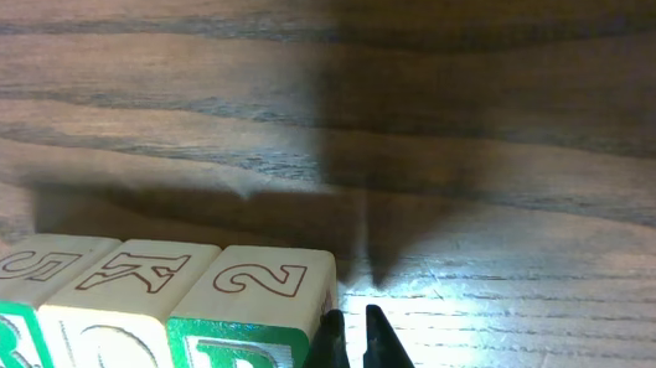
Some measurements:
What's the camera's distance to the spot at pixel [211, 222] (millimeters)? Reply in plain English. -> The range from the camera to the spot at pixel [211, 222] is 107 mm.
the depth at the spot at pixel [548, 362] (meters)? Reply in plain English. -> Relative to the camera, the spot at pixel [548, 362] sits at a depth of 0.10 m.
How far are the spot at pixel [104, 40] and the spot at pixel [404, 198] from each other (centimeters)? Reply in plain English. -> The spot at pixel [104, 40] and the spot at pixel [404, 198] sit about 8 cm from each other.
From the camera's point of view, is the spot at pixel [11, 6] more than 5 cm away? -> Yes
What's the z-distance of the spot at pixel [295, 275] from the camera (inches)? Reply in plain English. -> The spot at pixel [295, 275] sits 4 in from the camera.
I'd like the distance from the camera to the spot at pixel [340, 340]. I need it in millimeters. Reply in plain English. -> The spot at pixel [340, 340] sits 78 mm from the camera.
